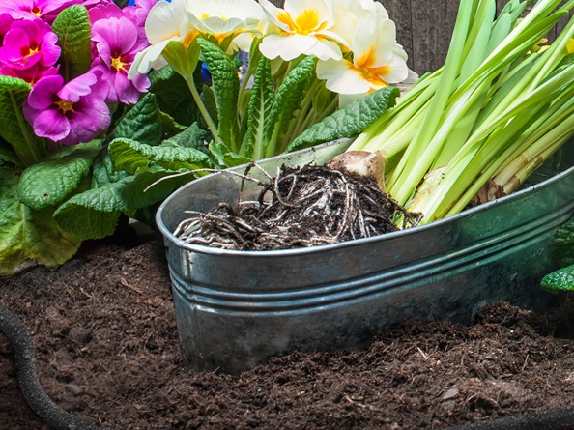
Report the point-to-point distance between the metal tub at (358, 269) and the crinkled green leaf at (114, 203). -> 8.2 inches
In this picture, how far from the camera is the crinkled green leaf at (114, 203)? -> 35.9 inches
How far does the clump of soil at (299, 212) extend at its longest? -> 5.4 inches
